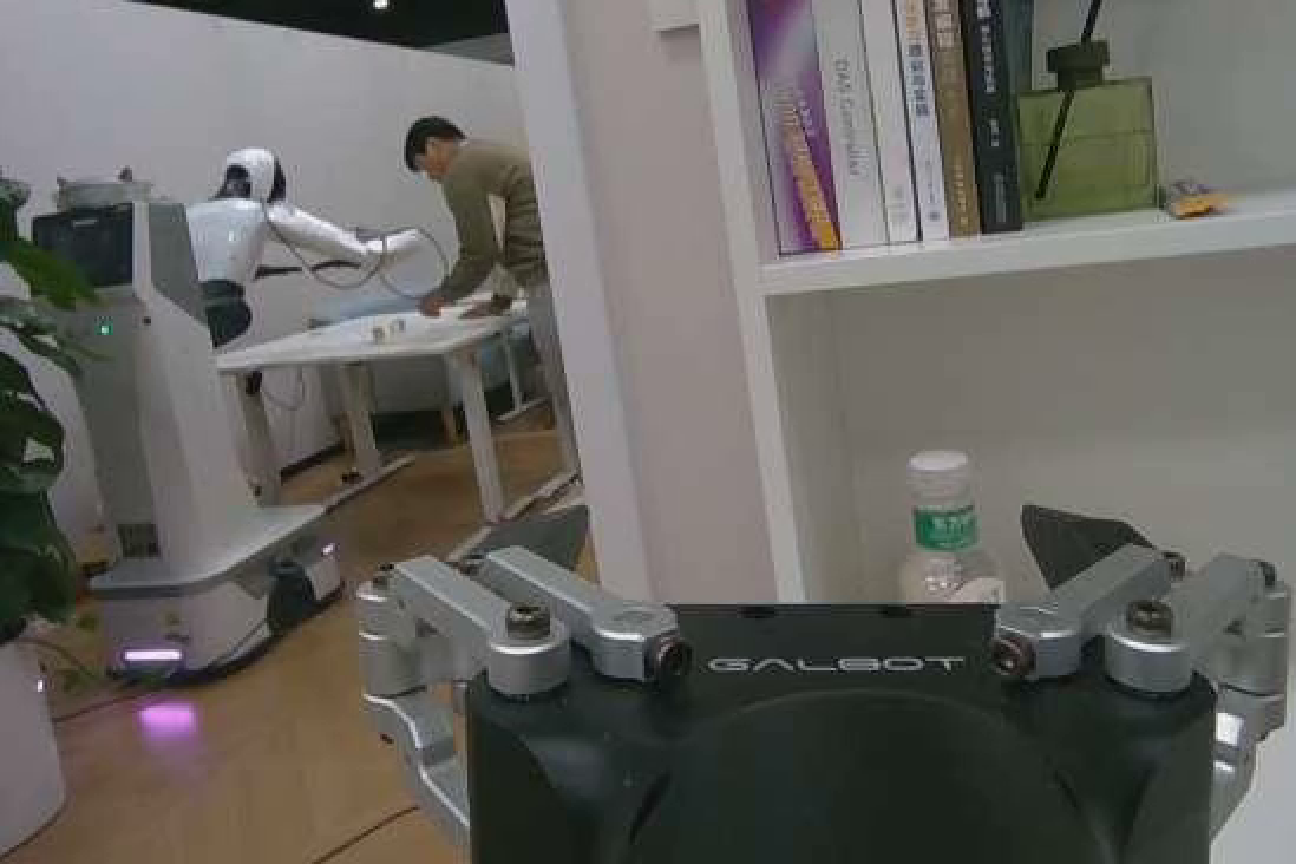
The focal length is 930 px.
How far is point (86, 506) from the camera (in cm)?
341.4
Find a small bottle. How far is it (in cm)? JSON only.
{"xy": [947, 570], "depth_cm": 60.7}
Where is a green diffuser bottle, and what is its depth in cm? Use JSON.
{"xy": [1110, 156], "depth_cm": 63.5}
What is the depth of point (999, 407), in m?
0.809
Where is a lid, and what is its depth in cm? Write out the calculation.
Location: (936, 473)
Edges: (910, 475), (969, 475)
Size in pixels = 969 - 910 = 59 px
Physical size ~ 3.8 cm
Depth = focal length * physical size / size in pixels = 930 * 3.8 / 59 = 59.9 cm
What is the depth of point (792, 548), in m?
0.611
